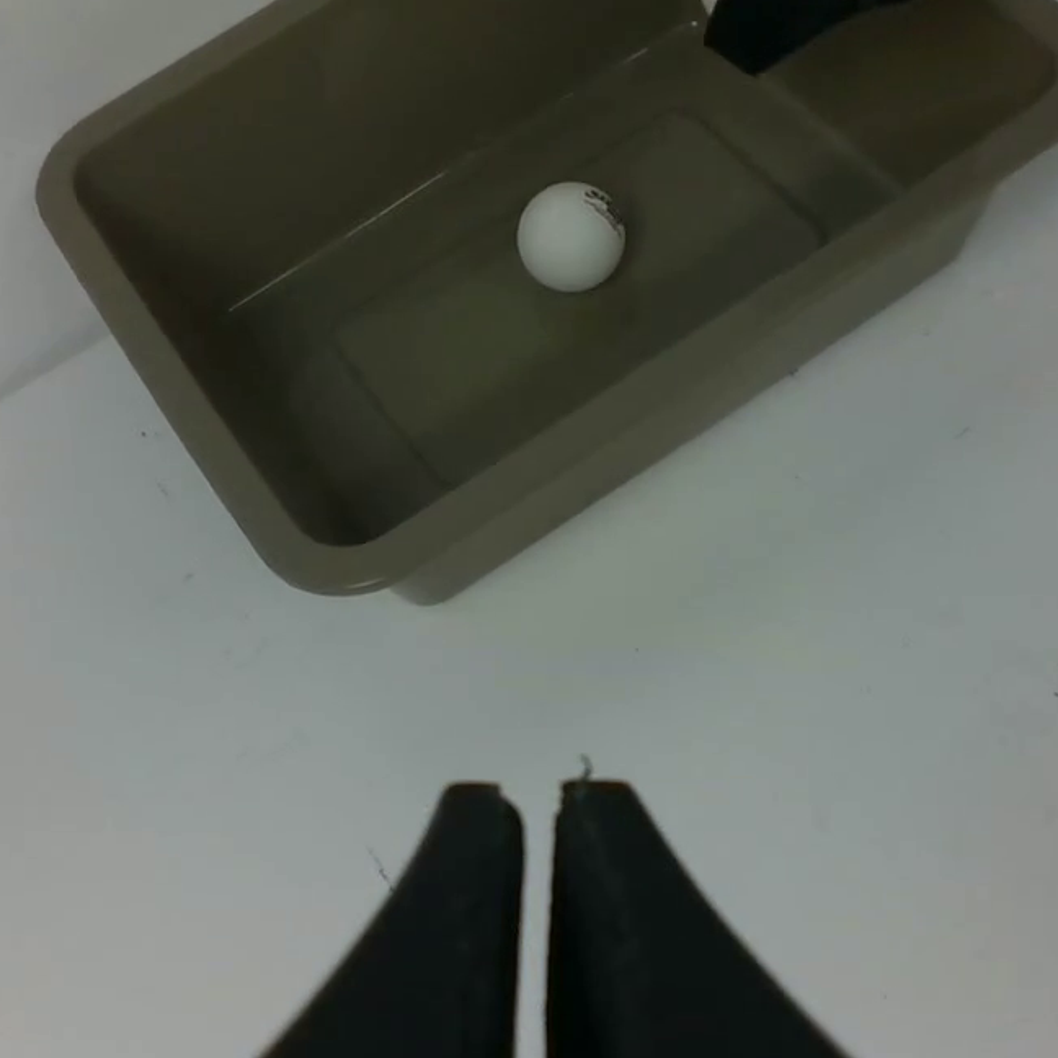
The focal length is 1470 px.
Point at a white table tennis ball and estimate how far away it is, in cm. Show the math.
Position in the image: (570, 229)
Endpoints: (571, 182), (571, 291)
Apparent size = 291 - 182 = 109 px
True size ≈ 3.9 cm
Depth = focal length * true size / apparent size = 1470 * 3.9 / 109 = 52.6 cm
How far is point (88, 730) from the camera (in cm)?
50.6
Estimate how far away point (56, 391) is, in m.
0.583
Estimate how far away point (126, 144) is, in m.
0.509
